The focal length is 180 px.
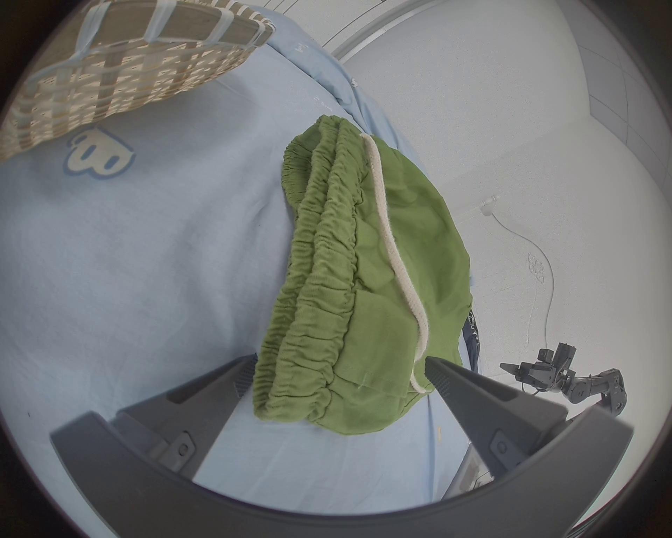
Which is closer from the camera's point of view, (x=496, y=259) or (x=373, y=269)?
(x=373, y=269)

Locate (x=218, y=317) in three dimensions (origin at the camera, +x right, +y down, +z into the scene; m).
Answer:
(-0.052, 0.021, 0.070)

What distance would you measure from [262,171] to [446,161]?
2053mm

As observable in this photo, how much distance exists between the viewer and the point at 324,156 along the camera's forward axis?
0.087 meters

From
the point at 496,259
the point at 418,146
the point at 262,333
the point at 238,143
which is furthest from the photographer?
the point at 418,146

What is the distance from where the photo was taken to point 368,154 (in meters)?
0.095

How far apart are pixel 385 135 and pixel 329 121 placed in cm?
59.4

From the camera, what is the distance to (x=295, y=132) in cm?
17.4

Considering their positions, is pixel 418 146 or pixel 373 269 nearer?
pixel 373 269

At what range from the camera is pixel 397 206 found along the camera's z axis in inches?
5.46

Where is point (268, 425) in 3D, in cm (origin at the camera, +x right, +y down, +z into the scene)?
(-3.1, 7.1, 6.4)

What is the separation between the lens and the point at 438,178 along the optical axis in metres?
1.646

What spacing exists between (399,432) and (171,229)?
22.8cm

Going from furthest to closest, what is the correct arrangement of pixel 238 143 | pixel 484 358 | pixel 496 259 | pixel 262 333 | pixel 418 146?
pixel 418 146 > pixel 496 259 > pixel 484 358 > pixel 238 143 > pixel 262 333

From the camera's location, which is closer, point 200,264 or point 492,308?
point 200,264

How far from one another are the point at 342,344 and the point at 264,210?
0.092 meters

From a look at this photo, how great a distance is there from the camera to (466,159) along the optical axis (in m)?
1.416

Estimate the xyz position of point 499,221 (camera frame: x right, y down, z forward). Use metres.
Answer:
(1.299, -0.382, 1.104)

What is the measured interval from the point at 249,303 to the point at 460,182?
86.46 inches

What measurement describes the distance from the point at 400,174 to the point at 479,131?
6.700 ft

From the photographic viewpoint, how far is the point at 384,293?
3.87 inches

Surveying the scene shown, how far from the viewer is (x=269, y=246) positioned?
0.103 metres

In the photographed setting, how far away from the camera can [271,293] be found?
9.4 centimetres
